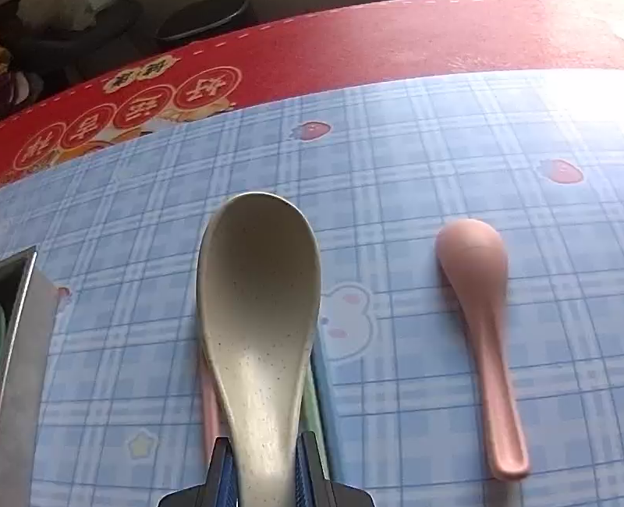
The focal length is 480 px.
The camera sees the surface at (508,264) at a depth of 9.0 inches.
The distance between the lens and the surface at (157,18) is 45.7 inches.
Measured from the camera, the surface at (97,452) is 8.7 inches away.
